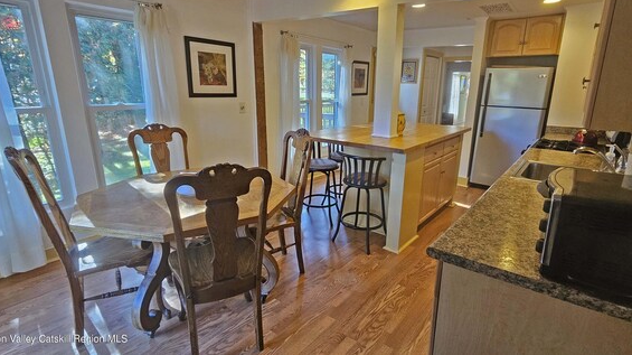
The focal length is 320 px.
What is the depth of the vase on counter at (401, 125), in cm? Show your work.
Endpoints: (401, 112), (400, 136)
Real size ~ 22.7 cm
Size in pixels = sqrt((401 - 400)**2 + (136 - 112)**2) = 24 px
Depth = focal length * real size / size in pixels = 320 * 22.7 / 24 = 302.7 cm
